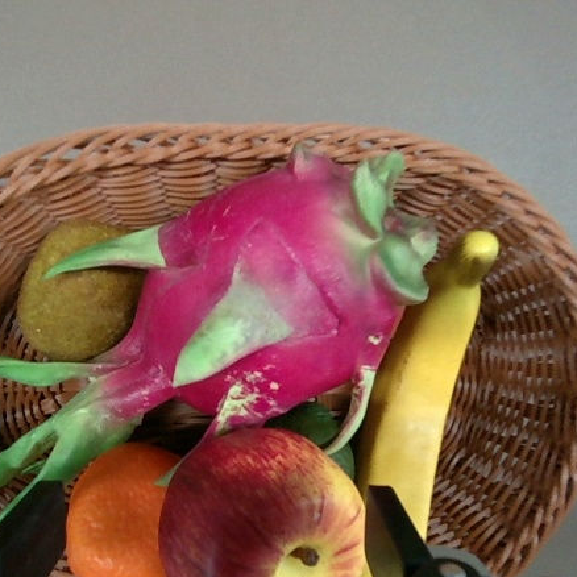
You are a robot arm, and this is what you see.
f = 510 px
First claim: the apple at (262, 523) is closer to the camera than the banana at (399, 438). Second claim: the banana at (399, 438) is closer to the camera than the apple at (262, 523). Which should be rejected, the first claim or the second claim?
the second claim
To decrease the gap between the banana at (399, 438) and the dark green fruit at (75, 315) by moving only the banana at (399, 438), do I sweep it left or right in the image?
left
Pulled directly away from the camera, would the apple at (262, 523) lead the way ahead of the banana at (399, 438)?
no
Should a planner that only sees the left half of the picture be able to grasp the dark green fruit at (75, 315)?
yes
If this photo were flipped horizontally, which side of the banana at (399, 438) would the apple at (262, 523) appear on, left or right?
right
